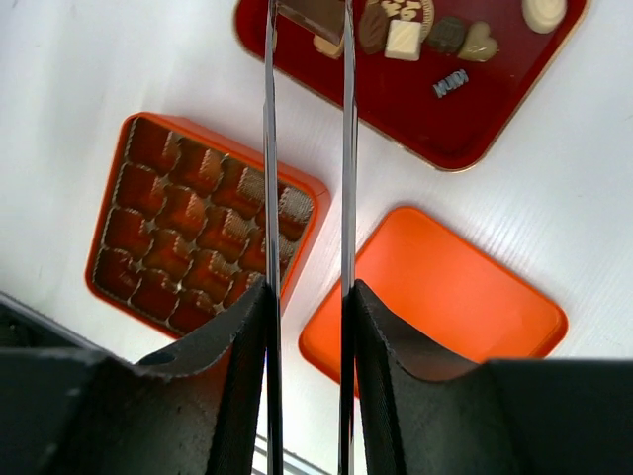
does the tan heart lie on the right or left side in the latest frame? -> Right
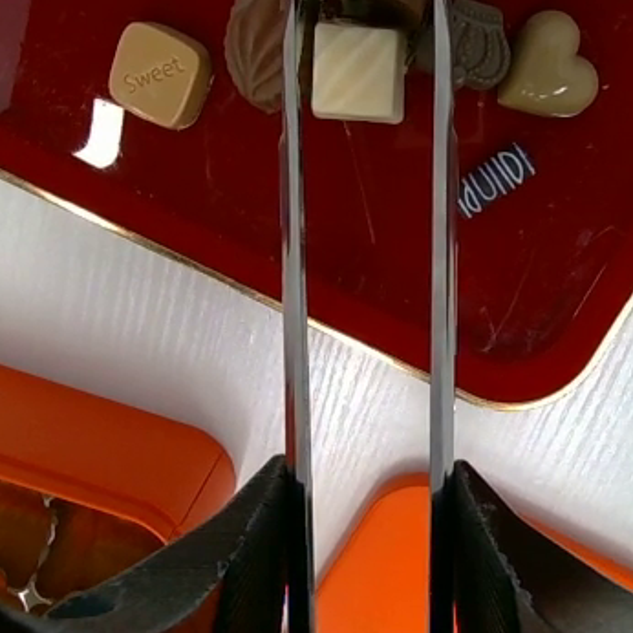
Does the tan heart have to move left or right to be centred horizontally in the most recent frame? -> Left
